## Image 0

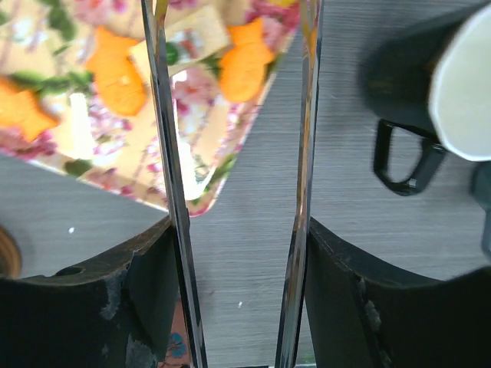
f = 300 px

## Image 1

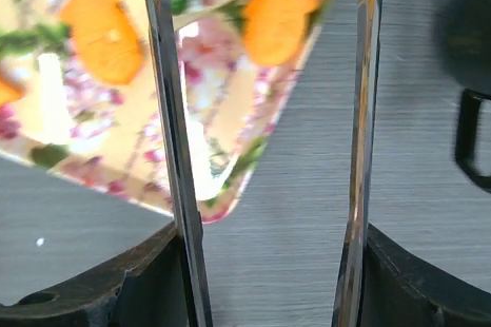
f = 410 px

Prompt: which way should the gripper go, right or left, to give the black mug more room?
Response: Left

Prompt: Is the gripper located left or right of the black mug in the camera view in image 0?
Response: Left

